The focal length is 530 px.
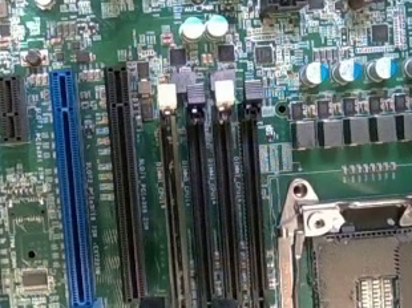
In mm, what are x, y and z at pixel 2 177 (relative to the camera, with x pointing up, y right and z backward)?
(-9, -81, -200)

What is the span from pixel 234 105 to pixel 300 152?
0.03 meters

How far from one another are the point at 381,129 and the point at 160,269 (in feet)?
0.34

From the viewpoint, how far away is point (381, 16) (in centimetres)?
21.6

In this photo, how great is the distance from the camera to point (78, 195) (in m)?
0.20

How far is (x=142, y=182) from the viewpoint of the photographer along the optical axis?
8.13 inches

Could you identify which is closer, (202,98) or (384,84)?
(202,98)

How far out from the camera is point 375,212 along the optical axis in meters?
0.22

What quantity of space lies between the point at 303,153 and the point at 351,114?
24 millimetres

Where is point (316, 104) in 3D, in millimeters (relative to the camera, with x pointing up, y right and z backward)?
(20, 43, -212)

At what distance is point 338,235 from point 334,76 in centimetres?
6.3

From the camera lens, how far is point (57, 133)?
0.20m

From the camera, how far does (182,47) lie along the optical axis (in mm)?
207

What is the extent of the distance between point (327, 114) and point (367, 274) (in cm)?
6.6

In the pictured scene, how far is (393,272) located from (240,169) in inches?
2.96

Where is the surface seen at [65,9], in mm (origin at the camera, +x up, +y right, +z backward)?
(57, -55, -202)

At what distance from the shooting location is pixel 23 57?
0.20 meters

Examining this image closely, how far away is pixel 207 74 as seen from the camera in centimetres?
20.8

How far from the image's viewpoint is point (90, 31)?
20.3 cm

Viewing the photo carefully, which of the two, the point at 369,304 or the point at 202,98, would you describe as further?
the point at 369,304
